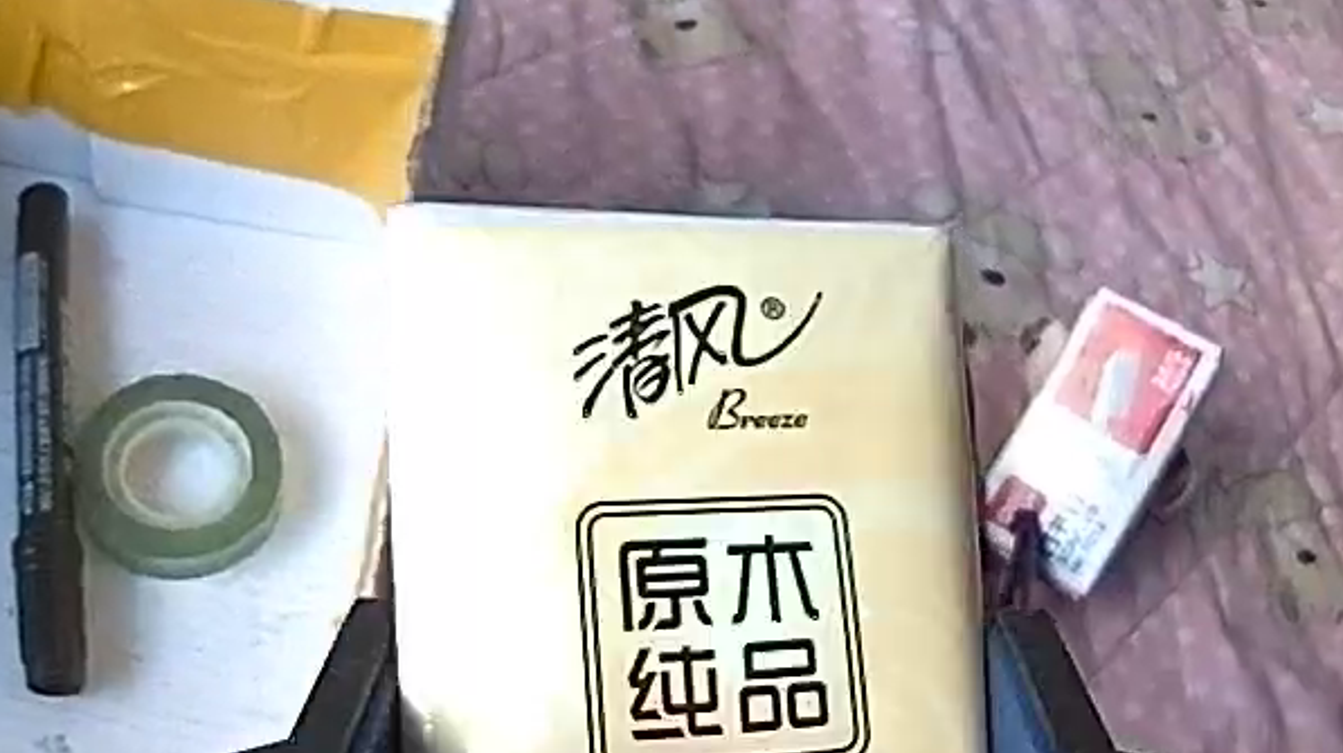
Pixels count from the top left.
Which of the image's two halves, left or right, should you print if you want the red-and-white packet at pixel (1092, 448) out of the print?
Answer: Left.
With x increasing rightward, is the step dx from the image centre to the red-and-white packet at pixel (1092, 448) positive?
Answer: Yes.
